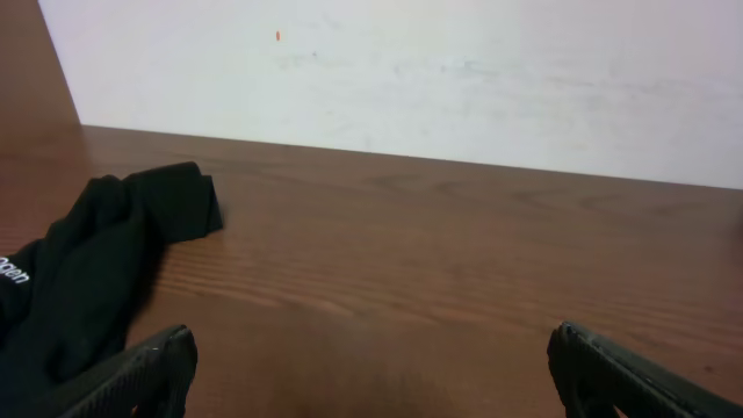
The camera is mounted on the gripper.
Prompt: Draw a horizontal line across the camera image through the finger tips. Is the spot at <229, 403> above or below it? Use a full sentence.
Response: In the camera image, the spot at <229, 403> is below the finger tips.

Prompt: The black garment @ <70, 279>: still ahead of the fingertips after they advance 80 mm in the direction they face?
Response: Yes.

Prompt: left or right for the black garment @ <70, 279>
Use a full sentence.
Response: To line up with the black garment @ <70, 279>, the gripper must shift left.

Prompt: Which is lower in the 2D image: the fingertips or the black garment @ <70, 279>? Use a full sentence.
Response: In the 2D image, the fingertips appear lower than the black garment @ <70, 279>.

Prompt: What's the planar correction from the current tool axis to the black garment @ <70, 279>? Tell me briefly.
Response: It's 219 mm to the left and 91 mm down.

